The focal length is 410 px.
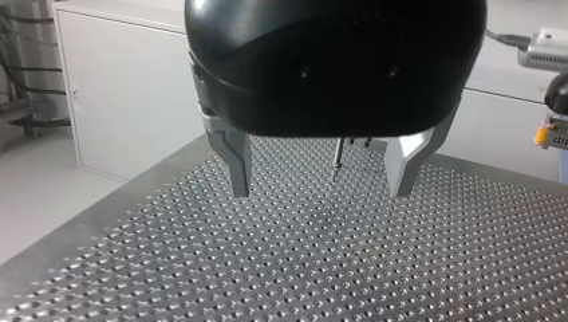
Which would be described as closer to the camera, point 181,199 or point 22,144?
point 181,199

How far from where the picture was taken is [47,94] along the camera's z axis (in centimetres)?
205.3

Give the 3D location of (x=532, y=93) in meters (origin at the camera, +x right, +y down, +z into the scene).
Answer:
(0.655, -0.216, 1.097)

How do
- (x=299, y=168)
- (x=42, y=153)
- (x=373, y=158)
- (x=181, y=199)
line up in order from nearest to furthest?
(x=181, y=199) → (x=299, y=168) → (x=373, y=158) → (x=42, y=153)

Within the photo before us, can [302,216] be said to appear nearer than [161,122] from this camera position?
Yes

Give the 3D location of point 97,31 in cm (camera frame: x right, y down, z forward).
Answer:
(-73.2, -54.3, 156.3)

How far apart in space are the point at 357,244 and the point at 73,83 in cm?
162.1

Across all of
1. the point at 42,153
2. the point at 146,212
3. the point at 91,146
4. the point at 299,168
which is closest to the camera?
the point at 146,212

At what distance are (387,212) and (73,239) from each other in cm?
40.8

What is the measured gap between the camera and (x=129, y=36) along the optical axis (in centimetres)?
152.6

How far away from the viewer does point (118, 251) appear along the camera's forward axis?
1.490 ft

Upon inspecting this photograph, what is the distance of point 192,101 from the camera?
5.104ft

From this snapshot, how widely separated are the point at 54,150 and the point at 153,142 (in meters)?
0.682

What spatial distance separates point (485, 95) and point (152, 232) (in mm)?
994

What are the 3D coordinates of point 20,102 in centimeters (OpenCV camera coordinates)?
(-130.8, -34.7, 199.3)

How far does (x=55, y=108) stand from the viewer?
2.082 m

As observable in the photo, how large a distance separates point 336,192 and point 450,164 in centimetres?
27.0

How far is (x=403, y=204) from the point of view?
0.611m

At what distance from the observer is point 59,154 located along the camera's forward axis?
6.569 ft

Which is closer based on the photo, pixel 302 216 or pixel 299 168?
pixel 302 216

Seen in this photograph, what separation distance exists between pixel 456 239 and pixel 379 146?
285 mm

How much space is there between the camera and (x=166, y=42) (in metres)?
1.485

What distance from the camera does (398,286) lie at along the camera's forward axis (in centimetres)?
45.6
